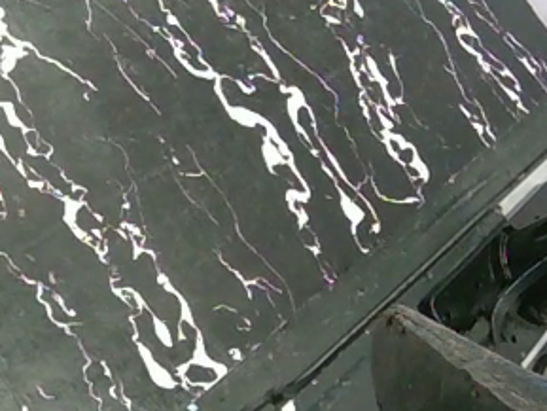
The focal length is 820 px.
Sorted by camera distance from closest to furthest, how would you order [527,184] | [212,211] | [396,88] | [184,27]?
[212,211]
[184,27]
[396,88]
[527,184]

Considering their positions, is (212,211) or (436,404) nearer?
(436,404)

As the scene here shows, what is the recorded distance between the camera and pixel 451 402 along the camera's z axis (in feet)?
0.389

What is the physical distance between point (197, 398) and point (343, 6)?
0.315 m

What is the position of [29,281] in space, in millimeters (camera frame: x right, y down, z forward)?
(-110, 34, 355)

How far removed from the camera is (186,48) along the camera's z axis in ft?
1.559

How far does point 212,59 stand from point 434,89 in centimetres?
19.6

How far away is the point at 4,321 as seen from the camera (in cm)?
34.0

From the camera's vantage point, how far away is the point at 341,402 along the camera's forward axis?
44.7 cm

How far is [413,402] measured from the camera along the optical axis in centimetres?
13.3

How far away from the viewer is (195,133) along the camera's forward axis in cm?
45.4

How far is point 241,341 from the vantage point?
1.366 feet

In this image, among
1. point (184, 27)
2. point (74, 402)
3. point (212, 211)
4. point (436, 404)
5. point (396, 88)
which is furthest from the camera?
point (396, 88)

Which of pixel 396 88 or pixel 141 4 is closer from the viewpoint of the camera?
pixel 141 4

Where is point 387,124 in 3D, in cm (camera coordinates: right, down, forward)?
(7.2, -5.4, 56.5)

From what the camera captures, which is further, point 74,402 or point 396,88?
point 396,88

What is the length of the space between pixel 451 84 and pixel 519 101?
0.263ft

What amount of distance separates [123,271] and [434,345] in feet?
0.916

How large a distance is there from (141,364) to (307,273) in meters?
0.125

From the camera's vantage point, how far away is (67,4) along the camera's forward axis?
43.1cm

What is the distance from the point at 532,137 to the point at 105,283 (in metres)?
0.413

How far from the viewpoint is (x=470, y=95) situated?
64.1cm

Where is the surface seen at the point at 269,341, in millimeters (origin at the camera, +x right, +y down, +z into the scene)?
(-3, 71, 431)
